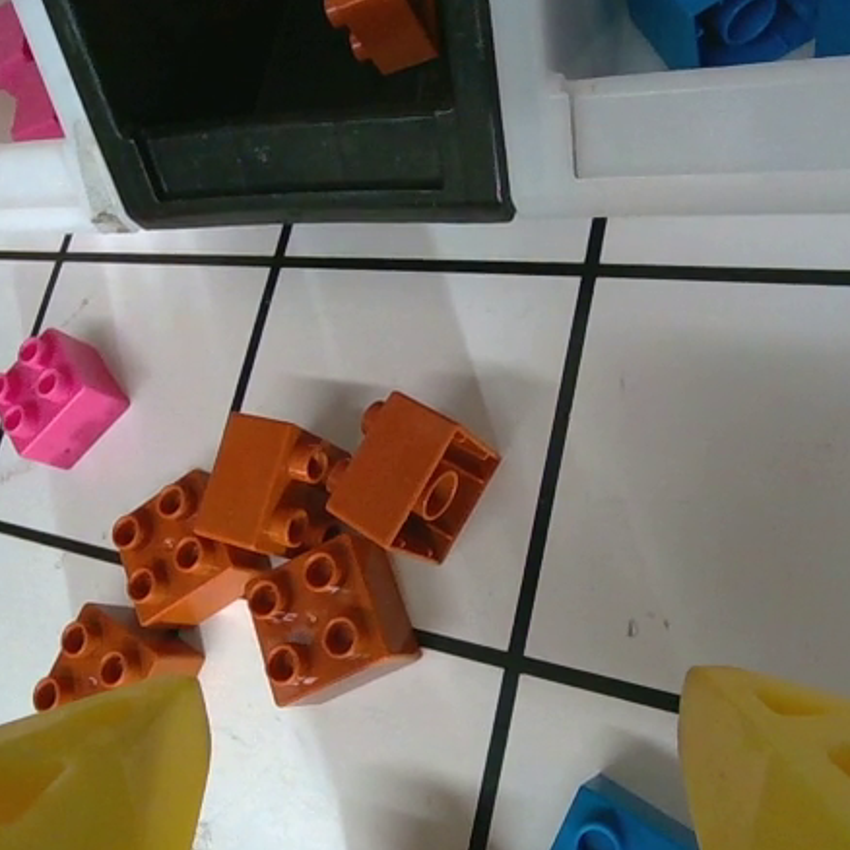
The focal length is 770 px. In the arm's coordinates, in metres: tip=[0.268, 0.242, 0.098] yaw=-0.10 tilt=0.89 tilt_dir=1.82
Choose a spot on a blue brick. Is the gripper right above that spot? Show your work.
Blue brick: pixel (614, 841)
Going straight down, the gripper lands at: (594, 713)
Gap right in the picture ≈ 0.006 m
Gap up in the picture ≈ -0.021 m
Picture right, in the arm's axes = (cos(yaw), sin(yaw)) = (cos(-0.10), sin(-0.10)) = (0.995, -0.100)
Picture up, in the arm's axes = (-sin(yaw), cos(yaw)) = (0.100, 0.995)
Move = gap right * picture right + gap up * picture up = 0.006 * (0.995, -0.100) + (-0.021) * (0.100, 0.995) = (0.004, -0.021) m
Goal = tip + move = (0.268, 0.242) + (0.004, -0.021) = (0.272, 0.221) m
Length of the move = sqrt(0.004^2 + (-0.021)^2) = 0.021 m
Lined up (within 0.02 m)? 0.021 >= 0.02, so no
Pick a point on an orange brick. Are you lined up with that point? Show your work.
Orange brick: pixel (330, 616)
Going straight down, the gripper lands at: (594, 713)
Gap right in the picture ≈ -0.056 m
Gap up in the picture ≈ 0.023 m
Picture right, in the arm's axes = (cos(yaw), sin(yaw)) = (cos(-0.10), sin(-0.10)) = (0.995, -0.100)
Picture up, in the arm's axes = (-sin(yaw), cos(yaw)) = (0.100, 0.995)
Move = gap right * picture right + gap up * picture up = -0.056 * (0.995, -0.100) + 0.023 * (0.100, 0.995) = (-0.053, 0.028) m
Goal = tip + move = (0.268, 0.242) + (-0.053, 0.028) = (0.215, 0.270) m
Length of the move = sqrt((-0.053)^2 + 0.028^2) = 0.060 m
Lined up (within 0.02 m)? 0.060 >= 0.02, so no
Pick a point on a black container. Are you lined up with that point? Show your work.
Black container: pixel (352, 142)
Going straight down, the gripper lands at: (594, 713)
Gap right in the picture ≈ -0.037 m
Gap up in the picture ≈ 0.133 m
Picture right, in the arm's axes = (cos(yaw), sin(yaw)) = (cos(-0.10), sin(-0.10)) = (0.995, -0.100)
Picture up, in the arm's axes = (-sin(yaw), cos(yaw)) = (0.100, 0.995)
Move = gap right * picture right + gap up * picture up = -0.037 * (0.995, -0.100) + 0.133 * (0.100, 0.995) = (-0.024, 0.136) m
Goal = tip + move = (0.268, 0.242) + (-0.024, 0.136) = (0.244, 0.378) m
Length of the move = sqrt((-0.024)^2 + 0.136^2) = 0.138 m
Lined up (within 0.02 m)? 0.138 >= 0.02, so no
